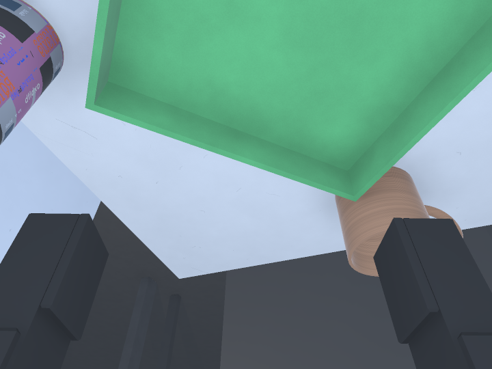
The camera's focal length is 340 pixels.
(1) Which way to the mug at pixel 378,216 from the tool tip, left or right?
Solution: right
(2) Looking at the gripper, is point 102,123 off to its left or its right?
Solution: left
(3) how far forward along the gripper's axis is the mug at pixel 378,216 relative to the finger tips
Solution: 13.3 centimetres
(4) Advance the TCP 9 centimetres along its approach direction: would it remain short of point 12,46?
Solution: yes
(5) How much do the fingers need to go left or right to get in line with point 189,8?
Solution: left: 3.7 centimetres
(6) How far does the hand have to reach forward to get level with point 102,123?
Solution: 19.6 centimetres
